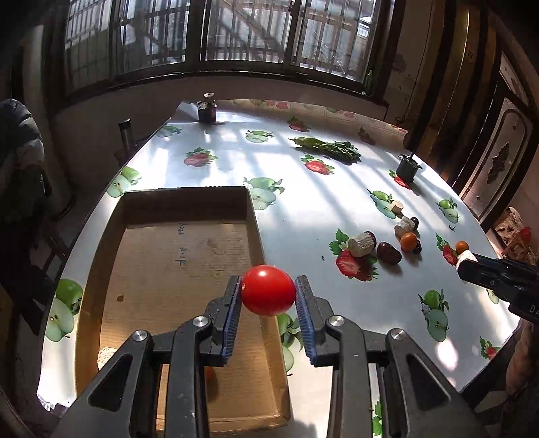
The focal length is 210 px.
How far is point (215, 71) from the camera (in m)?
0.96
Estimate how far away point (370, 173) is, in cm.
47.4
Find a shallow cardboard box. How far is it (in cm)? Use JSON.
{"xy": [141, 285], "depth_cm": 20.8}
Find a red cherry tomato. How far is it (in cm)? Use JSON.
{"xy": [268, 289], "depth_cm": 10.4}
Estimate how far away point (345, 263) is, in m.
0.27
